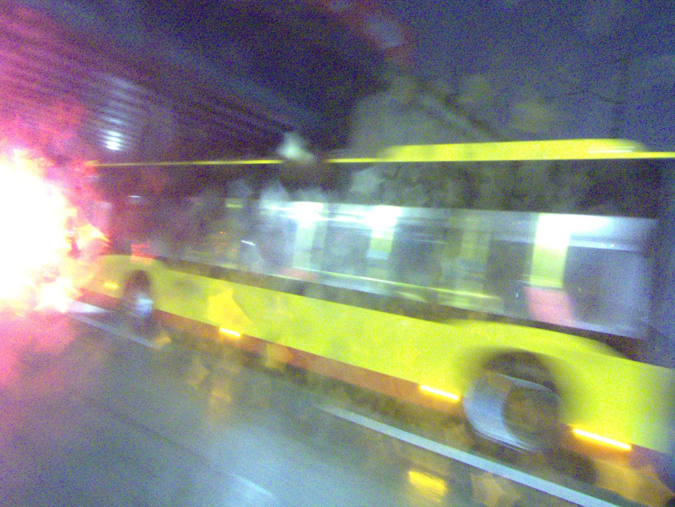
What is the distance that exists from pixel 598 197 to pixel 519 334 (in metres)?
1.33

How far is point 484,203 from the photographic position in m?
4.11

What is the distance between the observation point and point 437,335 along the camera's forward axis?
4.23m

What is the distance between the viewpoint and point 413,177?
4.55 meters

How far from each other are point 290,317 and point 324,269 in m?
0.75

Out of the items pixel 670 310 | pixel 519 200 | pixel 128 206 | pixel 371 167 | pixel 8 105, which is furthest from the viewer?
pixel 8 105

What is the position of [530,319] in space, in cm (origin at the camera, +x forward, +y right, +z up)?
(386, 179, -59)

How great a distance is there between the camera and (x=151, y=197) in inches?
274

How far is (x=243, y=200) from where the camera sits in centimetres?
589

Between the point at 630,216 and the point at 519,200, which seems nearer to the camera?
the point at 630,216

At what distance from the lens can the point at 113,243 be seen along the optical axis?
24.1 ft

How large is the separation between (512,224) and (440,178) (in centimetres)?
205

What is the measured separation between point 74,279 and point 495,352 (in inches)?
301

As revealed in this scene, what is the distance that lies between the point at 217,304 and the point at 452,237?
3.45 metres

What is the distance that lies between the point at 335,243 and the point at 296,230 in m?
3.61

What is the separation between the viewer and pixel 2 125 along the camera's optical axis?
54.4ft

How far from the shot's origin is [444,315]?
4231mm

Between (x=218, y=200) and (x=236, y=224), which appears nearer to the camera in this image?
(x=218, y=200)

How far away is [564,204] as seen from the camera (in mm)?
3843

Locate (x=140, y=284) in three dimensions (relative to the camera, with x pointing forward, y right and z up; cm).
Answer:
(699, -334, -51)

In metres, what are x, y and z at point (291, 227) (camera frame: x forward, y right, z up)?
(8.37, -0.93, 0.49)

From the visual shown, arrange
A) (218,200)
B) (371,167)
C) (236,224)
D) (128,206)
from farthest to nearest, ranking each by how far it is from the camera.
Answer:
(236,224)
(128,206)
(218,200)
(371,167)

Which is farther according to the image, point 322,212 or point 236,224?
point 236,224
